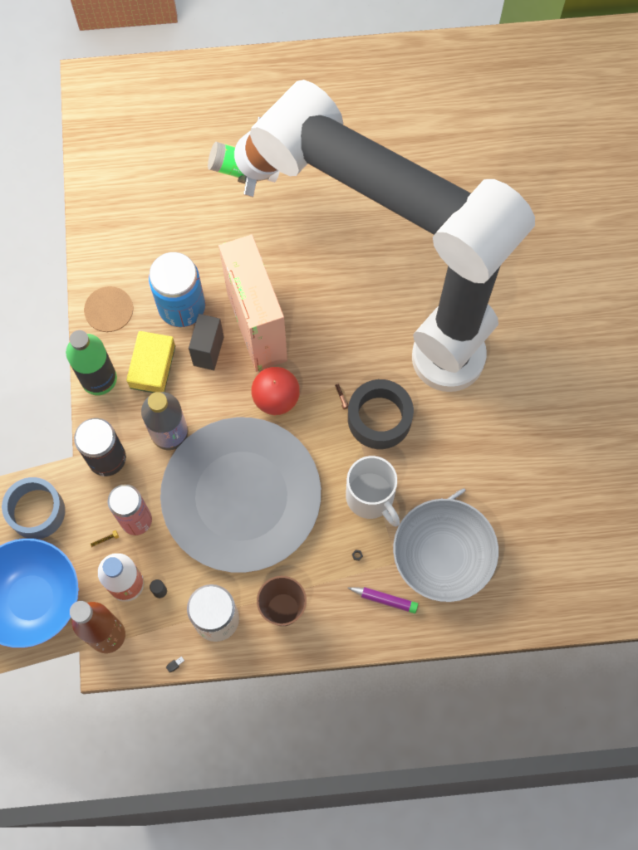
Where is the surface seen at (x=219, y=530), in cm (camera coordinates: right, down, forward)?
(-16.5, 17.6, 202.3)

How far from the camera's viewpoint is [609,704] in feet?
8.716

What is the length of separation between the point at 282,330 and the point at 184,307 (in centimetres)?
18.9

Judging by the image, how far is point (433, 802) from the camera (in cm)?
259.4

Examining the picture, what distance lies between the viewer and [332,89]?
2.291 m

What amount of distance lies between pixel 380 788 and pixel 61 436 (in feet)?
5.371

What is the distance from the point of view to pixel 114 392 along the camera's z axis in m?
2.104

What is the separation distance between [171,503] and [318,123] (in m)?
0.669

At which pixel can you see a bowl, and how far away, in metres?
(34, 592), 1.992 metres

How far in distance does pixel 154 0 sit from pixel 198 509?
1641 millimetres

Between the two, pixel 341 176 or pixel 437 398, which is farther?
pixel 437 398

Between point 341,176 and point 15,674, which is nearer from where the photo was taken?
point 341,176

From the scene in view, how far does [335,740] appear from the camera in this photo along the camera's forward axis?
8.642 feet

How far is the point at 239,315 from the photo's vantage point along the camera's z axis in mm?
2037

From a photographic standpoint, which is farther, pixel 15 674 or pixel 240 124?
pixel 15 674

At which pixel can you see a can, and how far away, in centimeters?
(130,510), 190.0 centimeters

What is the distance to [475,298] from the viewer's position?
5.864 feet

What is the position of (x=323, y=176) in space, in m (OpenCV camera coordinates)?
(0.008, -0.456, 2.234)

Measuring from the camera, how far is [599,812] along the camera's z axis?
258.7cm
